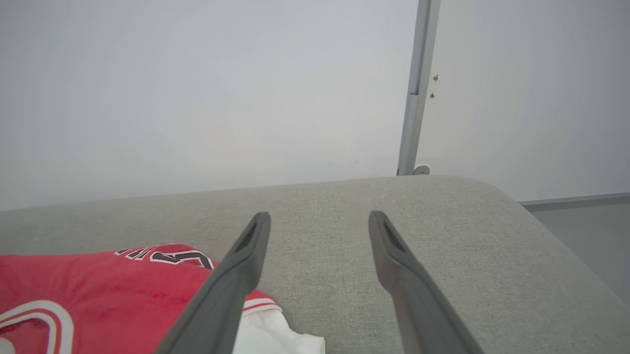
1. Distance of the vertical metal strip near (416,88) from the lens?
Close to 22.0 inches.
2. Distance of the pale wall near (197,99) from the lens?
Close to 19.6 inches.
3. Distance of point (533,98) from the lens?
Close to 23.5 inches.
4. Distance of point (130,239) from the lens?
Close to 12.8 inches.
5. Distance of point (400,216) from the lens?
Close to 13.3 inches.
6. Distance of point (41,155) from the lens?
Close to 20.2 inches.
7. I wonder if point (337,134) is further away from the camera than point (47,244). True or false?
True.
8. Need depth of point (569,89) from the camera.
Around 23.3 inches.
